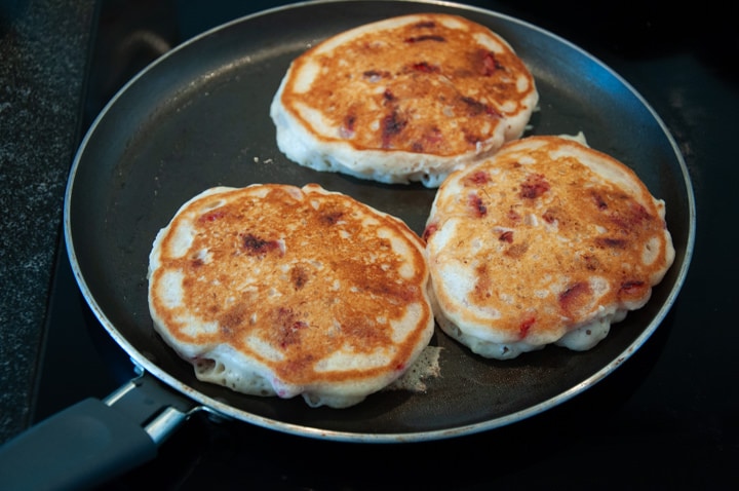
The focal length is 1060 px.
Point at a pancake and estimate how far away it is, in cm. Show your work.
Location: (290, 293)
Opposite edges: (149, 264), (432, 319)
Apparent size = sqrt((432 - 149)^2 + (319 - 264)^2) = 288 px
Physical size: about 11.3 cm
Depth = focal length * physical size / apparent size = 1060 * 11.3 / 288 = 41.6 cm
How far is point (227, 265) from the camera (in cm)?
42.2
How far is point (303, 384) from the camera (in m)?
0.389
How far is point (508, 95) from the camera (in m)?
0.504
